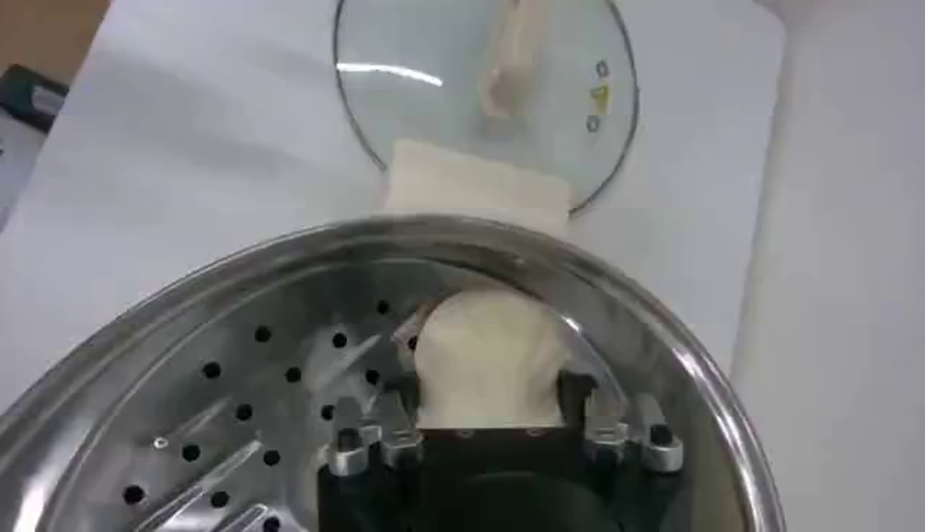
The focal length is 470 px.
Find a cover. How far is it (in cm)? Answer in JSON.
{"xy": [484, 73], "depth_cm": 39.0}
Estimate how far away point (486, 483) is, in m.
0.113
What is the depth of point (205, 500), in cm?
19.1
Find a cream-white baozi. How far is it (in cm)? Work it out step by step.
Location: (484, 349)
Edge pixels: (414, 359), (568, 359)
Size in pixels = 568 - 414 = 154 px
Physical size: about 6.5 cm
Distance = focal length * physical size / size in pixels = 470 * 6.5 / 154 = 19.8 cm
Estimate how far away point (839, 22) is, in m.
0.465
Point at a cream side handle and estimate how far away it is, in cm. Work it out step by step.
Location: (477, 188)
Edge pixels: (389, 175), (569, 197)
Size in pixels = sqrt((569 - 389)^2 + (197 - 175)^2) = 181 px
Physical size: about 7.3 cm
Distance = focal length * physical size / size in pixels = 470 * 7.3 / 181 = 19.0 cm
